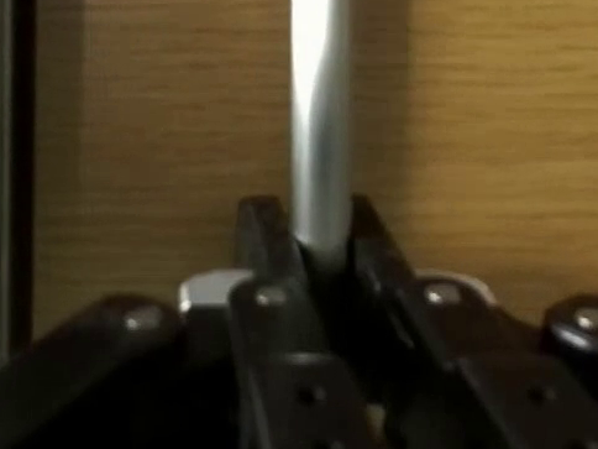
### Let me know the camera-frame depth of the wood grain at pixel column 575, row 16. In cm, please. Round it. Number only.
18

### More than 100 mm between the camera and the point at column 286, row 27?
yes

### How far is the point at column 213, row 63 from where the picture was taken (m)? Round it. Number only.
0.17

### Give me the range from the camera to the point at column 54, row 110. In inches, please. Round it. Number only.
6

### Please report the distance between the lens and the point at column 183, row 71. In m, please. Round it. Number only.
0.17

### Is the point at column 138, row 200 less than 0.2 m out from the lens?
yes

